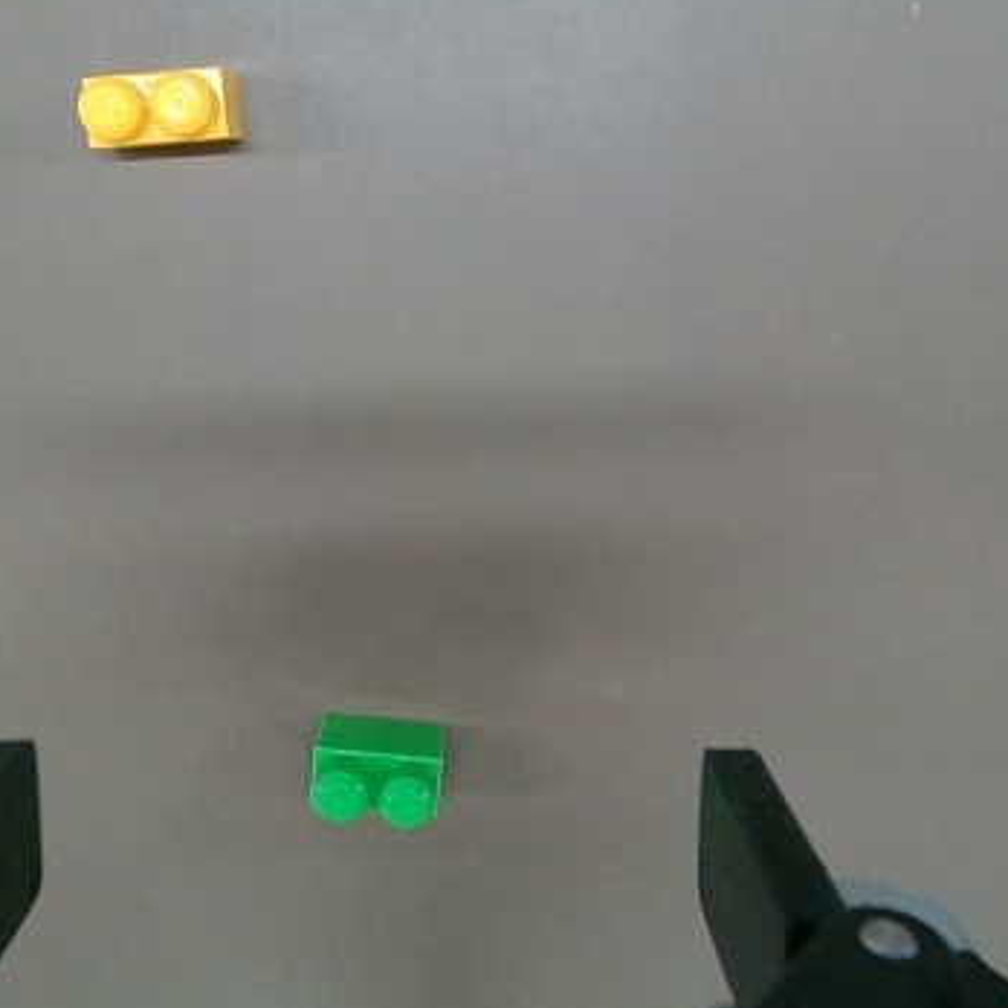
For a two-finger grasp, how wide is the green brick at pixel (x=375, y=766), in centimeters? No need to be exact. 6 cm
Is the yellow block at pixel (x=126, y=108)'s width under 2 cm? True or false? False
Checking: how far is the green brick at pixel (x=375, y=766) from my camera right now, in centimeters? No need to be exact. 54 cm
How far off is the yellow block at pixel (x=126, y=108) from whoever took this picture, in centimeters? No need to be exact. 50 cm
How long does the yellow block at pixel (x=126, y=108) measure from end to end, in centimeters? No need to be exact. 7 cm
